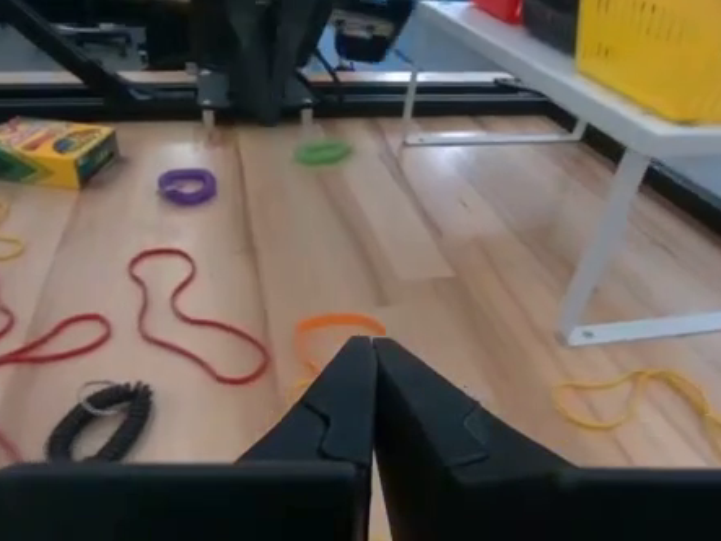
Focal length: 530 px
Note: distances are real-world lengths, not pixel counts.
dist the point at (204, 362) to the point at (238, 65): 166mm.
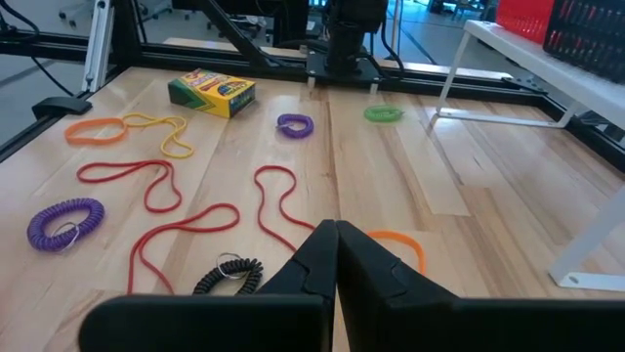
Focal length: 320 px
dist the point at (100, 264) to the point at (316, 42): 527mm.
